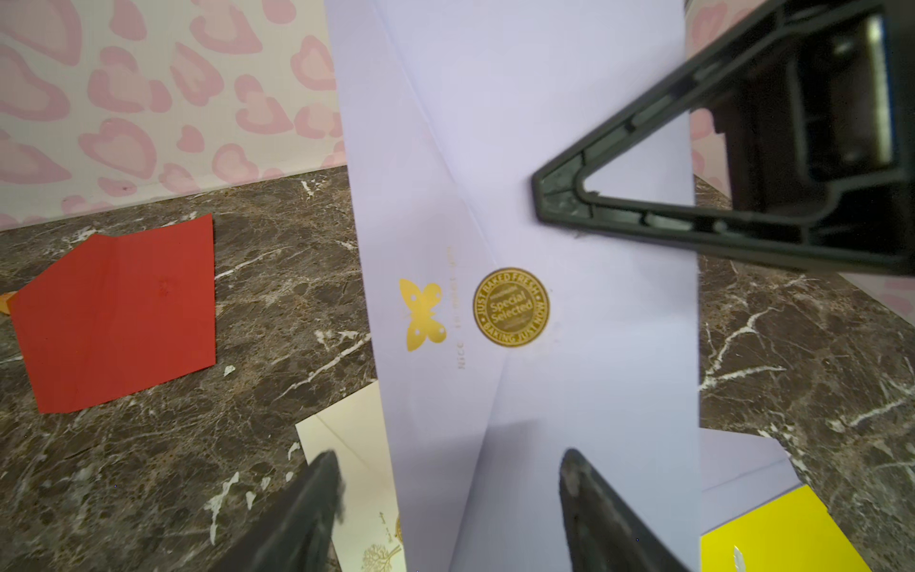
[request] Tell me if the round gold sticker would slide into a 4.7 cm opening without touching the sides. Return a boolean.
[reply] True
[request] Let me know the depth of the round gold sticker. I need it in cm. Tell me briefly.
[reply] Roughly 10.2 cm.
